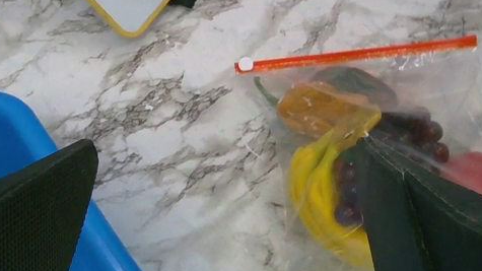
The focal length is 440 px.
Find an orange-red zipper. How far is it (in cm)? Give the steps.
Pixel: (453, 44)
Endpoints: (234, 67), (477, 42)
Apparent size = √((477 − 234)² + (67 − 42)²) = 244 px
True size ≈ 30.5 cm
Depth = focal length × true size ÷ apparent size = 440 × 30.5 ÷ 244 = 55.0 cm
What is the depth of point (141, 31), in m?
0.488
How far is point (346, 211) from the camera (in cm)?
35.9
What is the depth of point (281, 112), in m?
0.442
